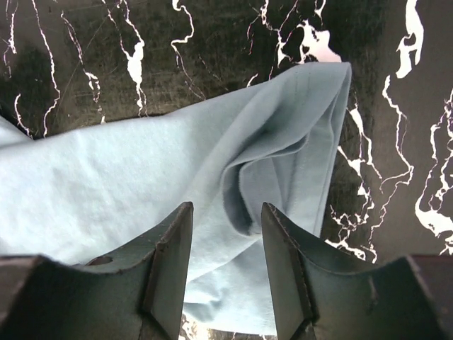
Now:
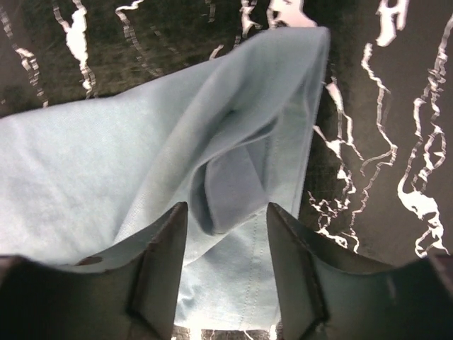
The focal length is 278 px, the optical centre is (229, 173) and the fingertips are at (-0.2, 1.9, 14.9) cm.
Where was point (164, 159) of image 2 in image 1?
[207, 171]
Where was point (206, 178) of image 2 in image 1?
[239, 183]
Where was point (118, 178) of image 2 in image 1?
[160, 186]
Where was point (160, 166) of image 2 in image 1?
[202, 177]
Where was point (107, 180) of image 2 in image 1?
[150, 188]
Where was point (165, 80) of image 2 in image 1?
[209, 103]
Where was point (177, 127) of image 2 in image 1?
[219, 144]
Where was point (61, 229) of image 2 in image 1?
[108, 229]
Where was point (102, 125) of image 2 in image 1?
[151, 139]
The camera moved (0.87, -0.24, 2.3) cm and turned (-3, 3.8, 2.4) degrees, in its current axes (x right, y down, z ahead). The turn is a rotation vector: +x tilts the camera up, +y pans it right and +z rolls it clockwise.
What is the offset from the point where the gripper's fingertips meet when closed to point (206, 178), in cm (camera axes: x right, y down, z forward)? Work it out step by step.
Match in image 1: (239, 183)
Lens distortion: small
Corrected for the turn = (239, 183) rotated by (3, -3.8, -2.4) degrees = (221, 168)
Disparity in x = 221 - 206 = 15 px
Pixels from centre = 221 - 229 = -8 px
Depth = (focal length · move right - pixels from centre · move ahead) / disparity = (278 · 0.87 - (-8) · 2.3) / 15 = (241.86 - (-18.4)) / 15 = 260.26 / 15 = 17.4 cm
Right of the camera = (x - centre x) · depth / focal length = (206 - 229) · 17.4 / 278 = -1.4 cm
Down from the camera = (y - centre y) · depth / focal length = (178 - 173) · 17.4 / 278 = 0.3 cm
From the fingertips = (right, down, depth) - fingertips = (-1.4, 0.3, 17.4) - (-0.2, 1.9, 14.9) = (-1.2, -1.6, 2.5) cm
Between the fingers? no
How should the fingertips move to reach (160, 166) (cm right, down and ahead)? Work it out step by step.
Match in image 1: (202, 177)
Lens distortion: small
Corrected for the turn = (202, 177) rotated by (3, -3.8, -2.4) degrees = (183, 164)
Disparity in x = 183 - 160 = 23 px
Pixels from centre = 183 - 229 = -46 px
Depth = (focal length · move right - pixels from centre · move ahead) / disparity = (278 · 0.87 - (-46) · 2.3) / 23 = (241.86 - (-105.8)) / 23 = 347.66 / 23 = 15.1 cm
Right of the camera = (x - centre x) · depth / focal length = (160 - 229) · 15.1 / 278 = -3.7 cm
Down from the camera = (y - centre y) · depth / focal length = (166 - 173) · 15.1 / 278 = -0.4 cm
From the fingertips = (right, down, depth) - fingertips = (-3.7, -0.4, 15.1) - (-0.2, 1.9, 14.9) = (-3.5, -2.3, 0.2) cm
Between the fingers? no
